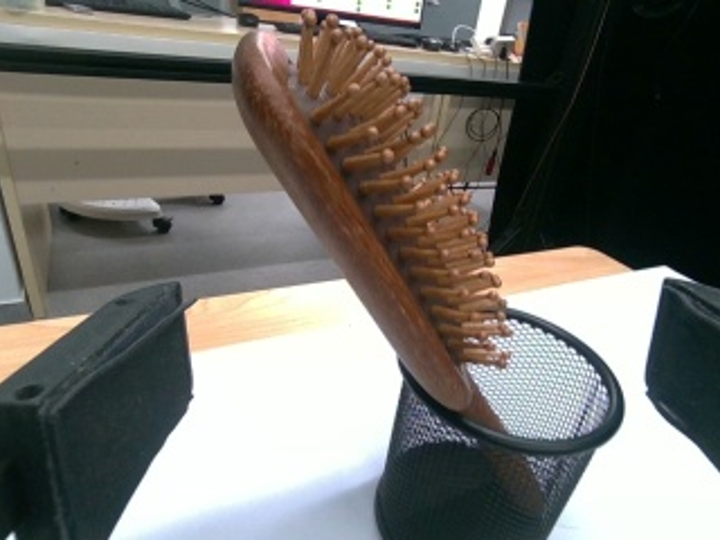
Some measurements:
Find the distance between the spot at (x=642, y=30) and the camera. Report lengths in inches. About 48.8 in.
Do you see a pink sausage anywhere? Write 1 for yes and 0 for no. 0
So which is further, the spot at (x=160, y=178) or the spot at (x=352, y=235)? The spot at (x=160, y=178).
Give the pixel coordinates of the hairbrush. (x=374, y=212)
